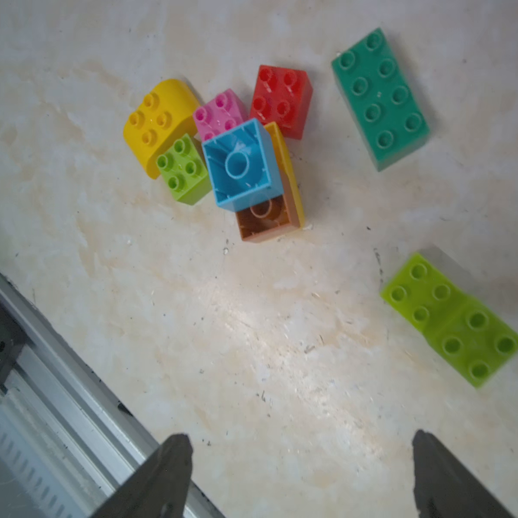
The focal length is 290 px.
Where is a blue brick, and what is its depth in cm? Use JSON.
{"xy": [243, 169], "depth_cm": 15.5}
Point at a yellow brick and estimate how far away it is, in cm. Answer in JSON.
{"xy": [159, 123], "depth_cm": 20.0}
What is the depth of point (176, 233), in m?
0.225
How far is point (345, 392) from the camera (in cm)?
19.8
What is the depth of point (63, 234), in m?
0.254
